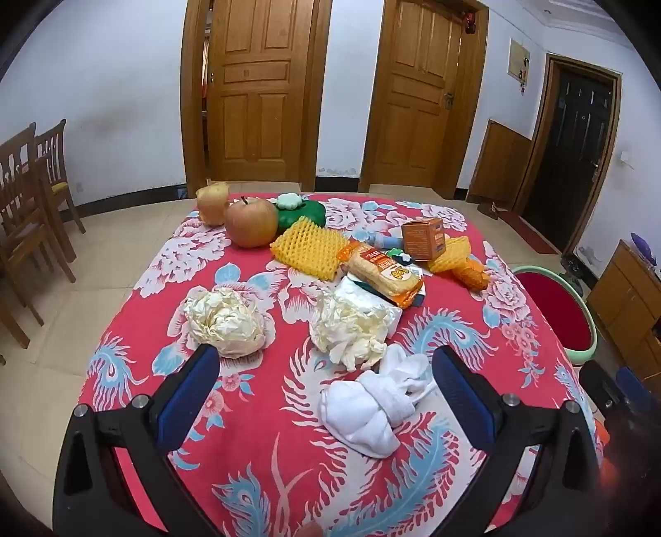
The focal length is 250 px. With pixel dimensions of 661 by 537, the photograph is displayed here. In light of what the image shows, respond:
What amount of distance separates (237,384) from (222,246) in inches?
8.15

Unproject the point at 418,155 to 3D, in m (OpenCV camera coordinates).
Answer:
(0.847, -1.104, 2.082)

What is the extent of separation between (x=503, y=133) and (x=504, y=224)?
904 mm

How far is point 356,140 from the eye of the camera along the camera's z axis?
5.564ft

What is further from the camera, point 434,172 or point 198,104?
point 434,172

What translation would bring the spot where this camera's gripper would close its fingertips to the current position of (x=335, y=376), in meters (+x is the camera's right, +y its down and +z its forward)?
(0.007, 0.051, 0.068)

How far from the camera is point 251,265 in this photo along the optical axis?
0.990ft

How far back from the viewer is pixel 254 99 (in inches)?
61.29

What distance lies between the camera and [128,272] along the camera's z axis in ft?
3.40

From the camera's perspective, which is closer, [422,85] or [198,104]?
[198,104]

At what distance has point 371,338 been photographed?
0.19 metres

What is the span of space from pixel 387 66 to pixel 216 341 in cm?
197.7

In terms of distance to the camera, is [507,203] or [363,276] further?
[507,203]

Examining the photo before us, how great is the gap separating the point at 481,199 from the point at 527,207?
0.68 metres

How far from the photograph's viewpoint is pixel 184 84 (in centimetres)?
113.1

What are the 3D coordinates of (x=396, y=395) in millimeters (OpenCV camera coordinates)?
(46, 81, 150)

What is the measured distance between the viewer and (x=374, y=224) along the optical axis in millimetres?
411

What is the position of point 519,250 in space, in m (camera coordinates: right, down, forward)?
(1.535, -0.187, 1.603)

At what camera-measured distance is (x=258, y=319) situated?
202mm

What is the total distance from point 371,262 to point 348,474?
0.20 metres

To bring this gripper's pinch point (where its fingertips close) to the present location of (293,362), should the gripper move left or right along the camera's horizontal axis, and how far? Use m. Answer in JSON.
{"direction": "left", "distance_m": 0.029}

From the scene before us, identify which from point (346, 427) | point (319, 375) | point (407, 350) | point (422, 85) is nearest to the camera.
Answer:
point (346, 427)

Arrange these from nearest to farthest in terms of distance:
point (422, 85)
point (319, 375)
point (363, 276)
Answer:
1. point (319, 375)
2. point (363, 276)
3. point (422, 85)

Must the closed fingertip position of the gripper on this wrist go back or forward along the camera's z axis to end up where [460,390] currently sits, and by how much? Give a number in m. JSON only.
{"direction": "back", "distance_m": 0.056}

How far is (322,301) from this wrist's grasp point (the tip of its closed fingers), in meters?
0.08

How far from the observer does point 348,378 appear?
199 mm

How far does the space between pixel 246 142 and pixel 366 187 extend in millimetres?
1053
